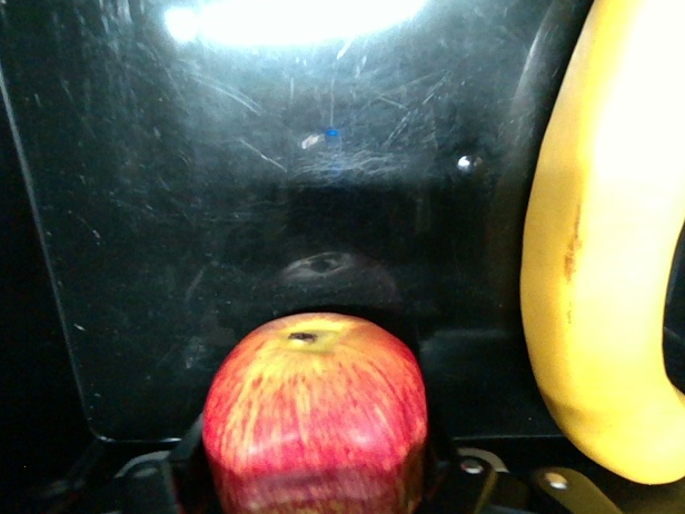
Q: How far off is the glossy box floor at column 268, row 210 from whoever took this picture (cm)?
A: Relative to the camera, the glossy box floor at column 268, row 210 sits at a depth of 14.8 centimeters.
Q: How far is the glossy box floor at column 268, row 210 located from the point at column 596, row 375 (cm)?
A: A straight line from the glossy box floor at column 268, row 210 to the point at column 596, row 375 would be 11.5 centimeters long.
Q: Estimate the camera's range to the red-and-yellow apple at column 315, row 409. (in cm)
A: The z-distance from the camera to the red-and-yellow apple at column 315, row 409 is 11.2 centimeters.
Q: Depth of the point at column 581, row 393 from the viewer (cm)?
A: The distance between the lens and the point at column 581, row 393 is 12.8 centimeters.
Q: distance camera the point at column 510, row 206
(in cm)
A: Relative to the camera, the point at column 510, row 206 sits at a depth of 14.6 centimeters.
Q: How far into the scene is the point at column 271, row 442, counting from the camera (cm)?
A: In this image, the depth of the point at column 271, row 442 is roughly 10.9 centimeters.
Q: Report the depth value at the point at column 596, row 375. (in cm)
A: The point at column 596, row 375 appears at a camera distance of 12.5 centimeters.
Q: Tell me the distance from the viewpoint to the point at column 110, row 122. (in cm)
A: The point at column 110, row 122 sits 14.0 centimeters from the camera.
